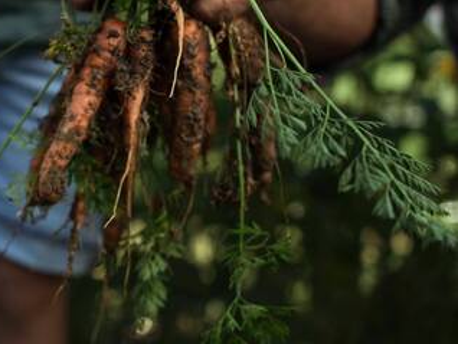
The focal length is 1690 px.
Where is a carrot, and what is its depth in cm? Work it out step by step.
Position in the image: (136, 105)
Edges: (127, 215), (144, 28)
Apparent span = sqrt((144 - 127)**2 + (215 - 28)**2) = 188 px
Physical span ~ 12.7 cm
Depth = focal length * physical span / apparent span = 1690 * 12.7 / 188 = 114.2 cm
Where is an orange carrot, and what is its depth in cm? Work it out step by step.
Position in the image: (79, 111)
Edges: (41, 203), (118, 20)
Apparent span = sqrt((118 - 41)**2 + (203 - 20)**2) = 199 px
Physical span ~ 13.4 cm
Depth = focal length * physical span / apparent span = 1690 * 13.4 / 199 = 113.8 cm
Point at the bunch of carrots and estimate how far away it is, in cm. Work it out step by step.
Position in the image: (147, 104)
Edges: (69, 268), (236, 17)
Apparent span = sqrt((236 - 69)**2 + (268 - 17)**2) = 301 px
Physical span ~ 20.5 cm
Depth = focal length * physical span / apparent span = 1690 * 20.5 / 301 = 115.1 cm
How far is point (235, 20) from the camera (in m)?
1.146
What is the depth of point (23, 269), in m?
1.457
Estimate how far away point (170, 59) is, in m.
1.159
